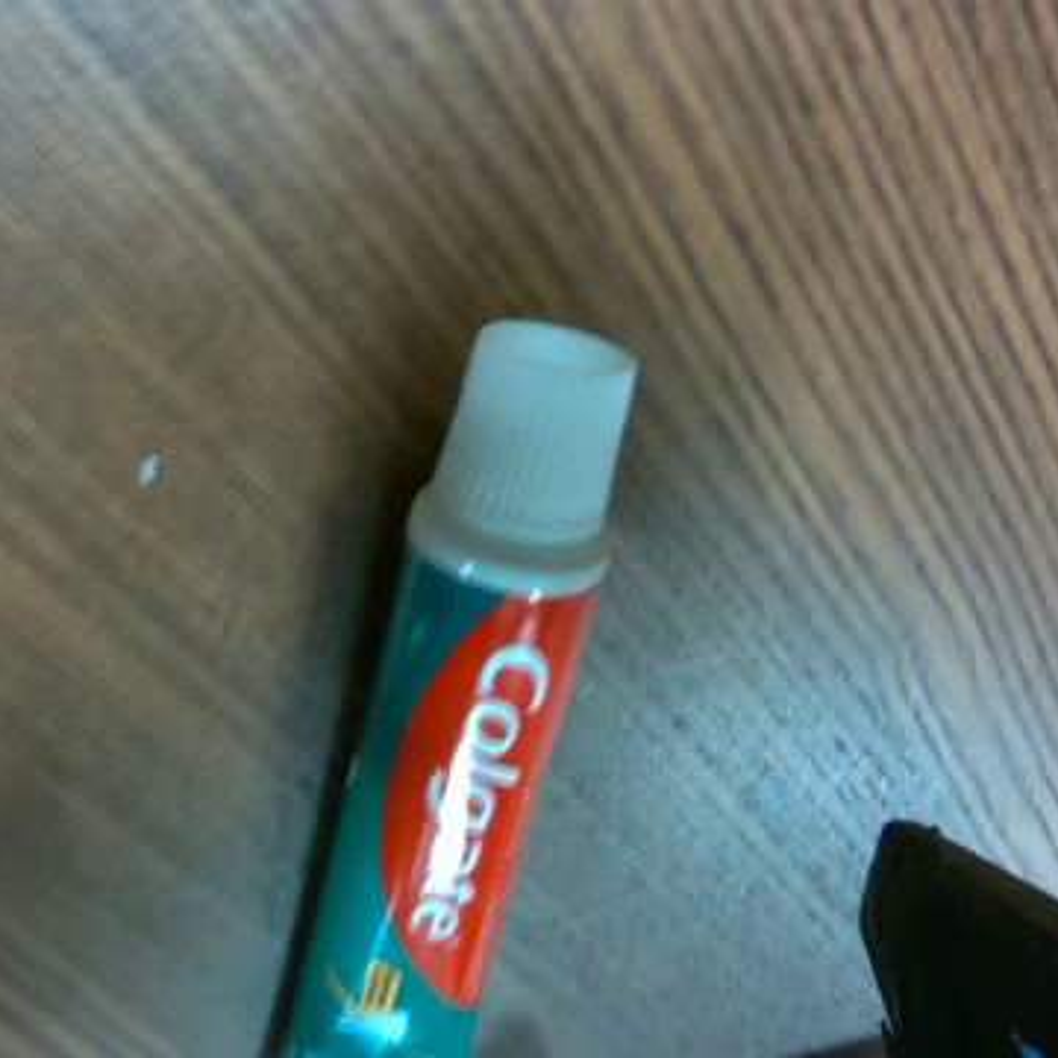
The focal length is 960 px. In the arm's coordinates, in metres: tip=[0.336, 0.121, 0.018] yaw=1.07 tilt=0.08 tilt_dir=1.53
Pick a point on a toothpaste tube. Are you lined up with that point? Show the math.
Toothpaste tube: pixel (477, 739)
Going straight down, the gripper lands at: (395, 780)
Gap right in the picture: about 0.009 m
Gap up in the picture: about 0.007 m
Picture right, in the arm's axes = (cos(yaw), sin(yaw)) = (cos(1.07), sin(1.07)) = (0.480, 0.877)
Picture up, in the arm's axes = (-sin(yaw), cos(yaw)) = (-0.877, 0.480)
Move = gap right * picture right + gap up * picture up = 0.009 * (0.480, 0.877) + 0.007 * (-0.877, 0.480) = (-0.002, 0.011) m
Target = tip + move = (0.336, 0.121) + (-0.002, 0.011) = (0.334, 0.132) m
Length of the move = sqrt((-0.002)^2 + 0.011^2) = 0.011 m
Lined up (within 0.02 m)? 0.011 < 0.02, so yes
